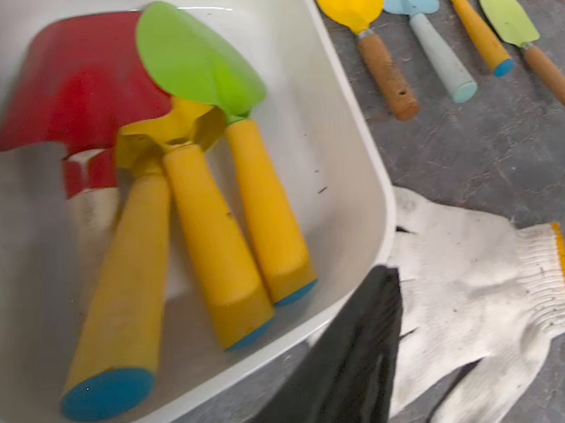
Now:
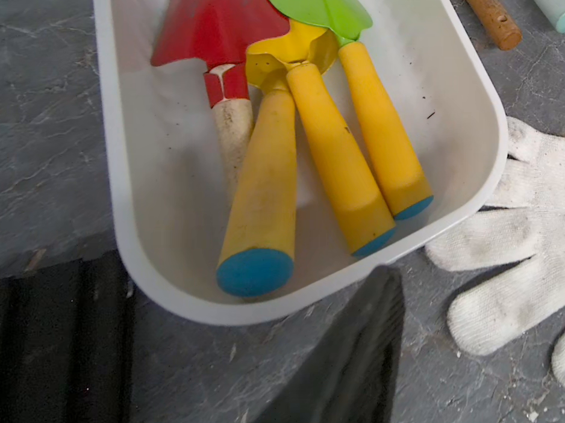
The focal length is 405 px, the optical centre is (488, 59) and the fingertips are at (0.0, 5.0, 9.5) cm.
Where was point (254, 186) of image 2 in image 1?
[115, 294]
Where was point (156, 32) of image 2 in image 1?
[1, 105]
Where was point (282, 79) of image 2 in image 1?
[157, 161]
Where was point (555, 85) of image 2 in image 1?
[449, 152]
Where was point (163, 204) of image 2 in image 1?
out of view
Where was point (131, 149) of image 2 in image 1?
out of view
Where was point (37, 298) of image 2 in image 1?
out of view
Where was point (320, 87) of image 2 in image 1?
[202, 170]
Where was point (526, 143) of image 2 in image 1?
[417, 214]
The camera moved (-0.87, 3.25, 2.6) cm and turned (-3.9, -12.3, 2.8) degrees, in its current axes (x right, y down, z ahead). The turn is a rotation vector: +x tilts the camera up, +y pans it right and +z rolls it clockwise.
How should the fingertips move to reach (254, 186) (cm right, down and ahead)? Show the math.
Same point in image 1: (115, 294)
Lens distortion: small, but non-square pixels can throw off triangulation
Depth ≈ 17.1 cm
Right of the camera ≈ -9.9 cm
Down from the camera ≈ 5.0 cm
From the fingertips = (right, down, depth) - fingertips = (-9.9, 5.0, 17.1) - (0.0, 5.0, 9.5) = (-9.9, 0.0, 7.6) cm
Is that point where the fingertips would close? no
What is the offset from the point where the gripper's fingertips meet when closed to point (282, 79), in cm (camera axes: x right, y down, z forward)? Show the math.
Same point in image 1: (157, 161)
Lens distortion: small, but non-square pixels can throw off triangulation
Depth ≈ 22.8 cm
Right of the camera = (x - centre x) * depth / focal length = (282 - 488) * 22.8 / 405 = -11.6 cm
Down from the camera = (y - centre y) * depth / focal length = (79 - 59) * 22.8 / 405 = 1.1 cm
From the fingertips = (right, down, depth) - fingertips = (-11.6, 1.1, 22.8) - (0.0, 5.0, 9.5) = (-11.6, -3.9, 13.3) cm
Is that point where the fingertips would close? no
